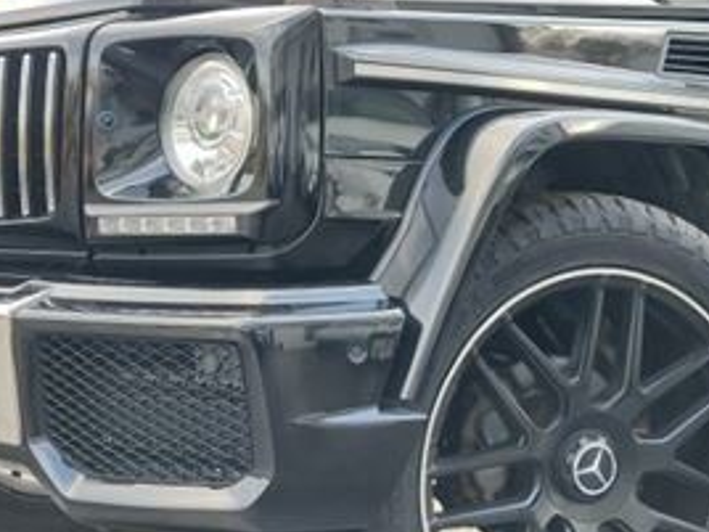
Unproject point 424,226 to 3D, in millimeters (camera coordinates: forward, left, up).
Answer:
(1895, -107, 61)

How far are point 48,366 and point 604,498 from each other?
3.08 feet

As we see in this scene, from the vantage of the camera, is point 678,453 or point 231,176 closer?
point 231,176

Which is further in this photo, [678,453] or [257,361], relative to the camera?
[678,453]

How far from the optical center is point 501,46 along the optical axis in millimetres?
2115

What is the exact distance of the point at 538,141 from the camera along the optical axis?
1.96 metres

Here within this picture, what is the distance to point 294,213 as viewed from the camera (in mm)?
1835

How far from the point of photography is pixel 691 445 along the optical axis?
2305 mm

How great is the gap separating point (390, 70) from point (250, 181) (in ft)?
0.94

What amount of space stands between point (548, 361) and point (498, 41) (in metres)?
0.55

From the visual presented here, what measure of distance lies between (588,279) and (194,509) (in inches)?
29.5

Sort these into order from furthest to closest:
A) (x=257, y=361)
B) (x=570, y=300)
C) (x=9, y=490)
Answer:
(x=9, y=490) → (x=570, y=300) → (x=257, y=361)

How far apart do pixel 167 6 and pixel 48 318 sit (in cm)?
55

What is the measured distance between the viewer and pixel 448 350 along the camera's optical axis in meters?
1.88

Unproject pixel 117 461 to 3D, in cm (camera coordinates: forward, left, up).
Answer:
(185, 34, -28)

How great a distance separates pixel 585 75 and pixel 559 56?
0.06 metres

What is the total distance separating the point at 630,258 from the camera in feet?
6.84

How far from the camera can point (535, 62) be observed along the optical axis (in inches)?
84.2

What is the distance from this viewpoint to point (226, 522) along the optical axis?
68.7 inches

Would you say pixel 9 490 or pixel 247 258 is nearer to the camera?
pixel 247 258

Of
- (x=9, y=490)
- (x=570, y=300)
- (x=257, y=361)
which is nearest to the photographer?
(x=257, y=361)

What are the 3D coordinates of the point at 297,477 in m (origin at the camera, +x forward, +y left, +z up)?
(1.73, 0.08, -0.29)

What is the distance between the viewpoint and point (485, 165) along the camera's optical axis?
1913 mm
